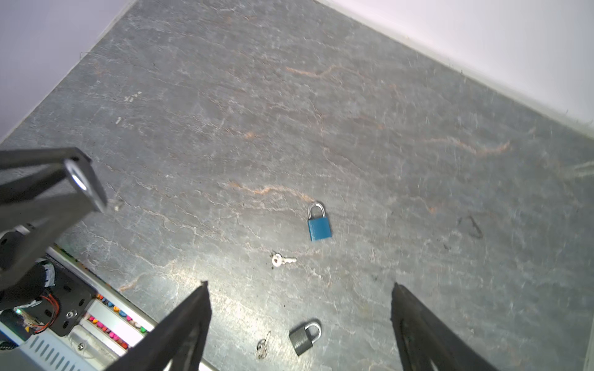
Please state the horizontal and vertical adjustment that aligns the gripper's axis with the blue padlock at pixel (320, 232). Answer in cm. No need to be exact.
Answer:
4 right, 16 down
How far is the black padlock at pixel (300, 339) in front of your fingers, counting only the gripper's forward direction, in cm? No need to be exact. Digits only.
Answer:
13
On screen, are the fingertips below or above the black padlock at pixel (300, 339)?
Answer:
above
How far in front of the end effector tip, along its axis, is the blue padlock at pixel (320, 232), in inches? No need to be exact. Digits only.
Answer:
9
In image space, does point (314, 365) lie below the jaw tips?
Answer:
yes
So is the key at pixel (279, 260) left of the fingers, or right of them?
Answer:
left
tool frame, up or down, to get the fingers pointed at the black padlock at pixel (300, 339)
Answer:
down
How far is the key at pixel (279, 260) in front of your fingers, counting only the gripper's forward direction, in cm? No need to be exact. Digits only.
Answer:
21
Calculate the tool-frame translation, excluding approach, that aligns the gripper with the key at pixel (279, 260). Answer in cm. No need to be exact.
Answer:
3 left, 20 down
